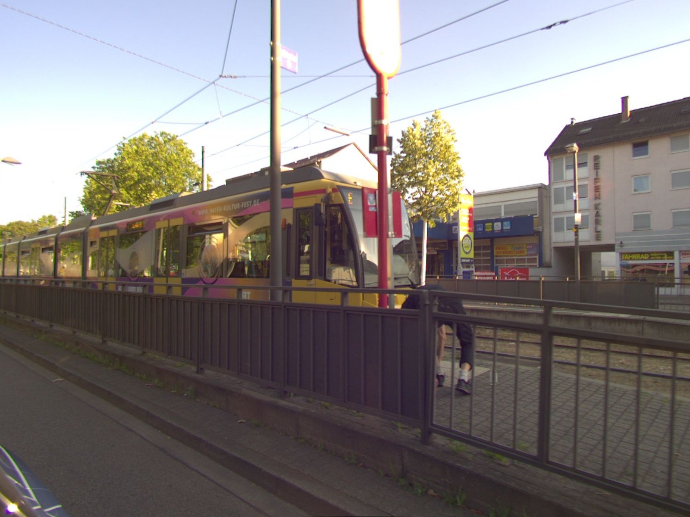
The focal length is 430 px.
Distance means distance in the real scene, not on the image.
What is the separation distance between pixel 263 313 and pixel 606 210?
34.3 m

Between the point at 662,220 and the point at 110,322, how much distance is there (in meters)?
36.7

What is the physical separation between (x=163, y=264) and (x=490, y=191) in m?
34.1

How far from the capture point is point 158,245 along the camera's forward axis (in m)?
11.6

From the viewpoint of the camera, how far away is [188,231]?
10.4 meters

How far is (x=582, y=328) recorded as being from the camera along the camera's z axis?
9761mm

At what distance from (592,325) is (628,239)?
28.3 m

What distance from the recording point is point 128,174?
146 ft

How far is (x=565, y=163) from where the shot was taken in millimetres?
35961

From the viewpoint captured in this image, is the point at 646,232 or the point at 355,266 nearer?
the point at 355,266

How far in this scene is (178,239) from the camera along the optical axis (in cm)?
1072

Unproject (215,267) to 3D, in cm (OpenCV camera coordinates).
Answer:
(-281, 19, 945)

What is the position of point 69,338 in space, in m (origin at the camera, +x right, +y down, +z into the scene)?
(-4.60, 1.31, 7.34)

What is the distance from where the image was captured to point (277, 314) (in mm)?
7977

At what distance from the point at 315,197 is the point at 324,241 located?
77 cm

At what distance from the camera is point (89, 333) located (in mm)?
6919

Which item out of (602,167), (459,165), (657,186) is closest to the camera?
(459,165)

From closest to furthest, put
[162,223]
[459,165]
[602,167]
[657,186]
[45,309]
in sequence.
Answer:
1. [45,309]
2. [162,223]
3. [459,165]
4. [657,186]
5. [602,167]

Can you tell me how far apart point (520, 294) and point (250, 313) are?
6.71m

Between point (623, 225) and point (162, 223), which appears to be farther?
point (623, 225)

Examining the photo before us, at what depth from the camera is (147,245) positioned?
38.9 feet

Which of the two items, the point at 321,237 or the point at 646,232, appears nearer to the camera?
the point at 321,237

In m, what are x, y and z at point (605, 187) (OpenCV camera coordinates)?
(20.83, -5.54, 33.73)
